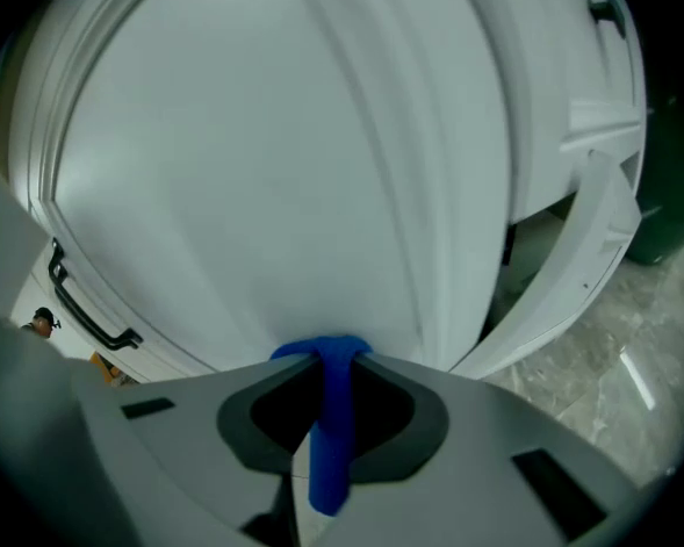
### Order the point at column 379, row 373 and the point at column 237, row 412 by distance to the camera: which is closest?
the point at column 237, row 412

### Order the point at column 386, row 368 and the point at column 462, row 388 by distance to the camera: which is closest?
the point at column 462, row 388

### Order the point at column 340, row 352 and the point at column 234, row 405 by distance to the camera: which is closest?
the point at column 234, row 405

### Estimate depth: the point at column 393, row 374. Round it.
approx. 3 inches

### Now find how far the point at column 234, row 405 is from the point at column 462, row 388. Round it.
approx. 3 inches

